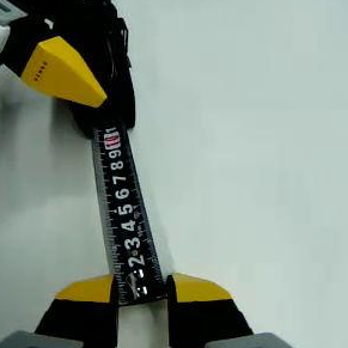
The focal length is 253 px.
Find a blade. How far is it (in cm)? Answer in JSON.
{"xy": [123, 214], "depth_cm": 13.1}
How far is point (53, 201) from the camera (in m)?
0.160
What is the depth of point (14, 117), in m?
0.213
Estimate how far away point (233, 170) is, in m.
0.159
